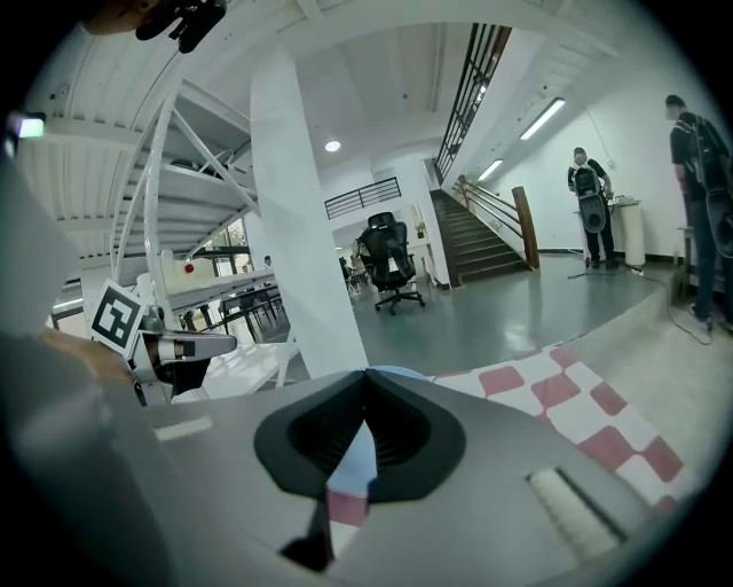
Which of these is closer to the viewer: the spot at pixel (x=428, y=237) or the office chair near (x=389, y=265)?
office chair near (x=389, y=265)

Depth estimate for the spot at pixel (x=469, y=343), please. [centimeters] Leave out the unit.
104

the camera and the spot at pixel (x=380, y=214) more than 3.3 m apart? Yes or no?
No

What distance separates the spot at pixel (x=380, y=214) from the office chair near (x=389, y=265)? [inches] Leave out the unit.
23

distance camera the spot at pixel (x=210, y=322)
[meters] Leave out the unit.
4.08

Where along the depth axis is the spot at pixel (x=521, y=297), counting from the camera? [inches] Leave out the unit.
54

